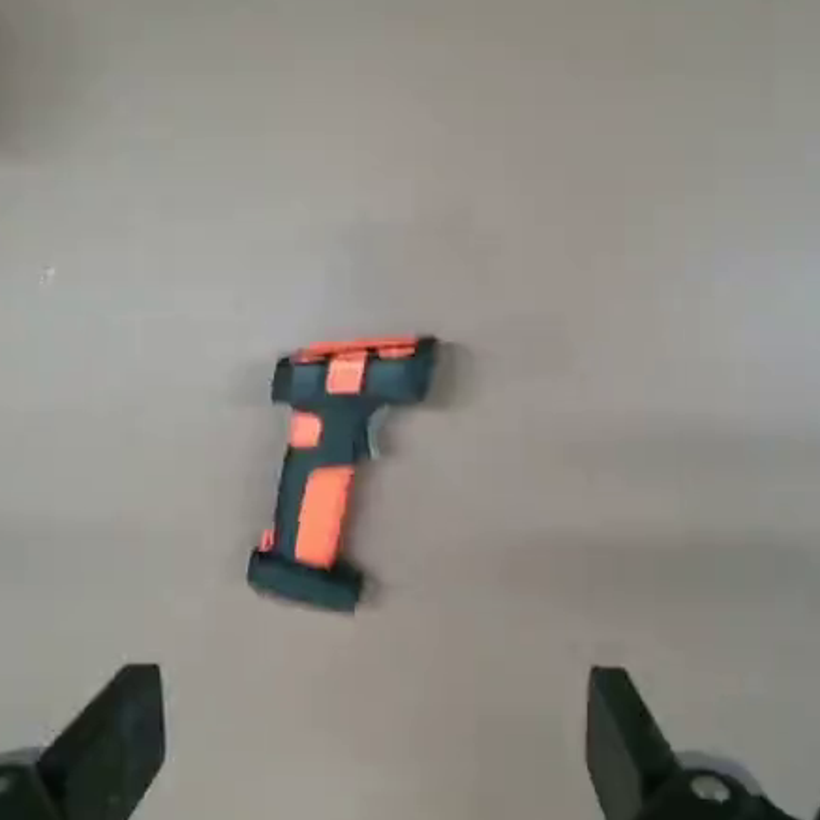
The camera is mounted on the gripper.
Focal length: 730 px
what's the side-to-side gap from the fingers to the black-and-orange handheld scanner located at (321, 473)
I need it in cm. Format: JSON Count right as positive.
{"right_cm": -6.3}

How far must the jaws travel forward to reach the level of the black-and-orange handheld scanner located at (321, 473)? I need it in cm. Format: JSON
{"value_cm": 34.3}

